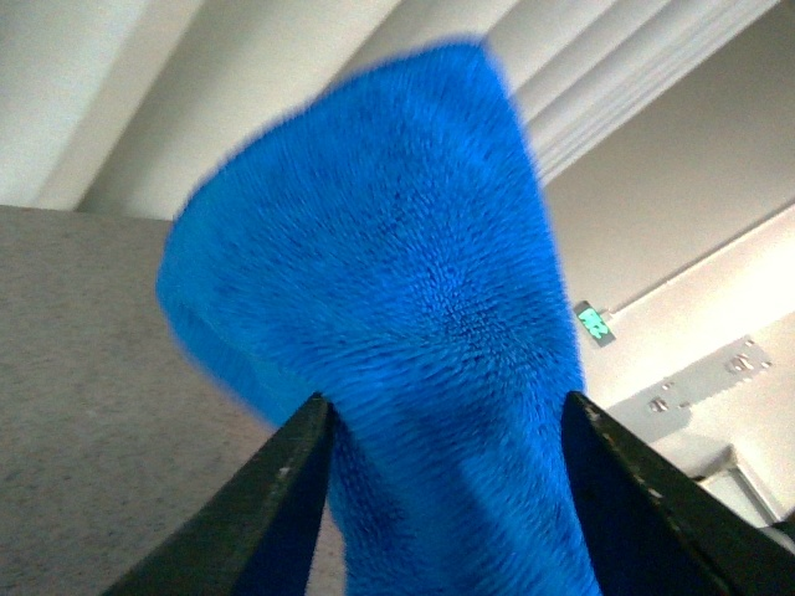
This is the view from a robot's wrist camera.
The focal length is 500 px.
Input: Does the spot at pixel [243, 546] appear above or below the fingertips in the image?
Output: below
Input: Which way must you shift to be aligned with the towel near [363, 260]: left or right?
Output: left
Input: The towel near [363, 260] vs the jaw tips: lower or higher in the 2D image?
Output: higher
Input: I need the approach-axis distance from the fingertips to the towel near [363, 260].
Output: about 2.6 cm
